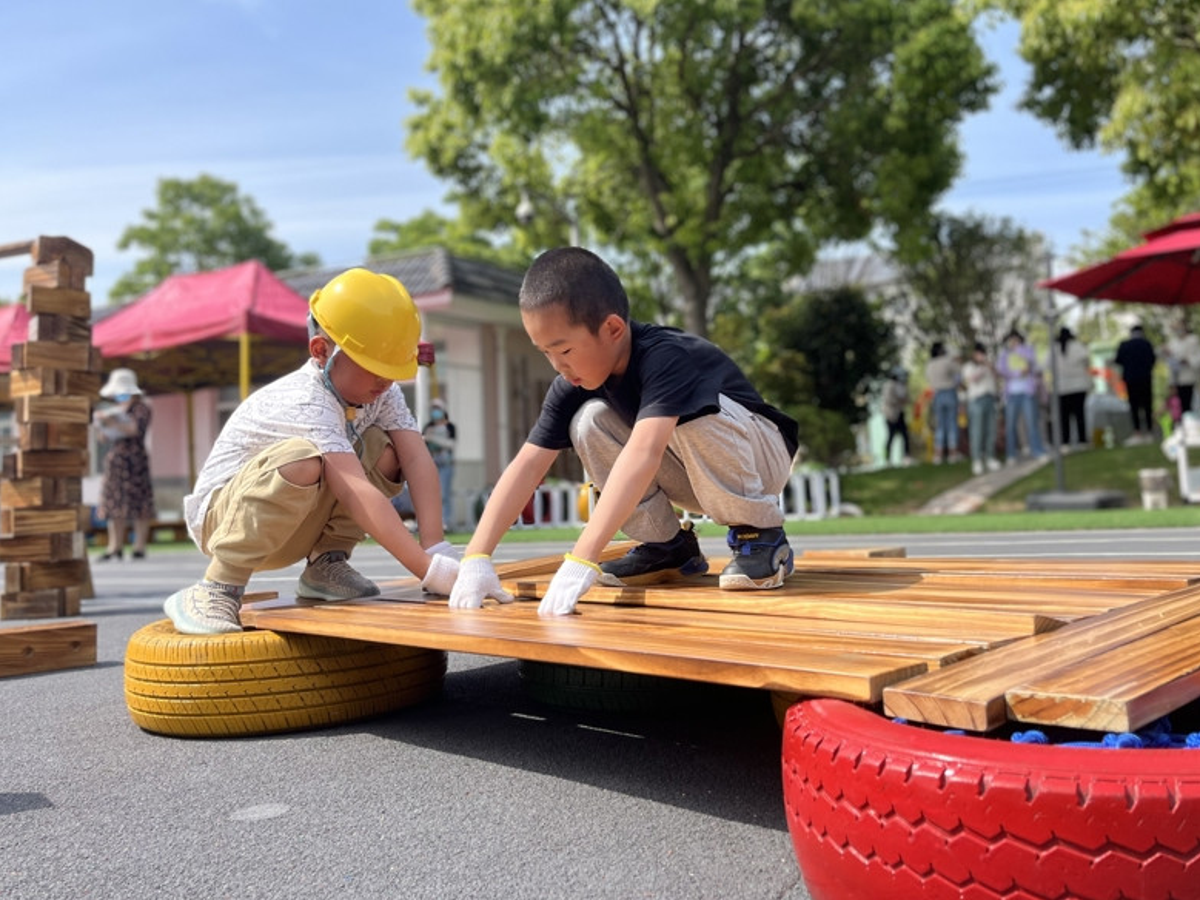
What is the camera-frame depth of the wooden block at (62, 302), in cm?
542.6
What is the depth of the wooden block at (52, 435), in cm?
547.7
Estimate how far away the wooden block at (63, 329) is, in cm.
545.3
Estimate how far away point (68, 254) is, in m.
5.46
